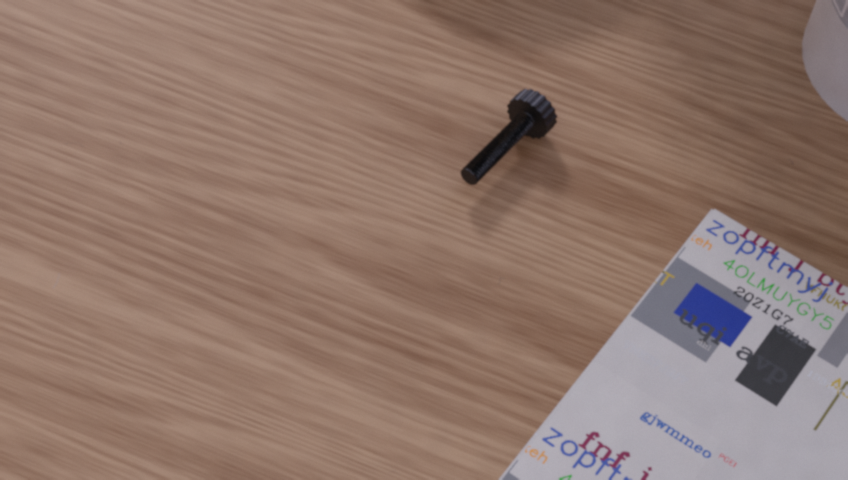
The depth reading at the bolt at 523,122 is 694 millimeters.
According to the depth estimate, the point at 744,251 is 664 millimeters from the camera.
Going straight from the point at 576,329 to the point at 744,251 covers 69 millimeters.
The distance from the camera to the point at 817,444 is 619 millimeters.
